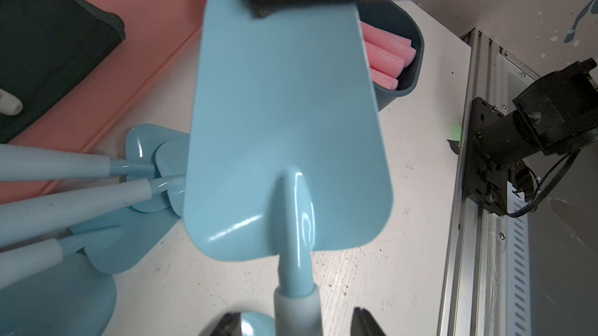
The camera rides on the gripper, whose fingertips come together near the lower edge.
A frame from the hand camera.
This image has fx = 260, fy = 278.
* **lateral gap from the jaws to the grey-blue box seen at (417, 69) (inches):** 6 to the right
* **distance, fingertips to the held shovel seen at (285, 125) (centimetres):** 7
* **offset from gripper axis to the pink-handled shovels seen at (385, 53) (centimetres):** 11 to the right / 6 up
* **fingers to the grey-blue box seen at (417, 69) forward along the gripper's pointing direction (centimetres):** 29
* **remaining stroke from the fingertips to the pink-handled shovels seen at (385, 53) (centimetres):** 31
